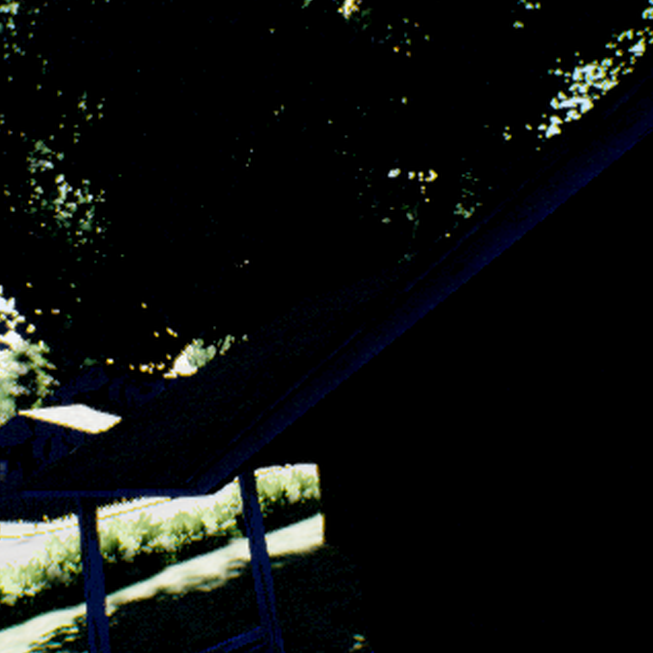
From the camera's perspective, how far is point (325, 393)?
13.9ft

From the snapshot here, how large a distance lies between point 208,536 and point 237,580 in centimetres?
528

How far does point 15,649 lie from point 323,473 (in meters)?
9.64

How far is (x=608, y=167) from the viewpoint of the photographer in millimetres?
2863

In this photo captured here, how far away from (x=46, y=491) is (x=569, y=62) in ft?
61.7

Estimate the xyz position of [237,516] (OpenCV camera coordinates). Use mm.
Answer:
(-3443, 6616, 25162)

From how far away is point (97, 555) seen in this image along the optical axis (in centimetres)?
847

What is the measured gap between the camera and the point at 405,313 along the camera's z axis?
146 inches

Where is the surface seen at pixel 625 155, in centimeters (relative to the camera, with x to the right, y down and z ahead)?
(120, -73, 282)

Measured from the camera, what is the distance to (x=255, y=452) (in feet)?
15.8

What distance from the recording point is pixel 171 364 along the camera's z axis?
18303mm

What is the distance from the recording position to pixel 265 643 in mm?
9982

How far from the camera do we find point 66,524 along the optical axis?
33839mm

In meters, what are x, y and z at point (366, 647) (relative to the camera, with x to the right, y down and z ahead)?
(0.51, 5.17, 12.33)

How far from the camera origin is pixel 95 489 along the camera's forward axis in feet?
22.5
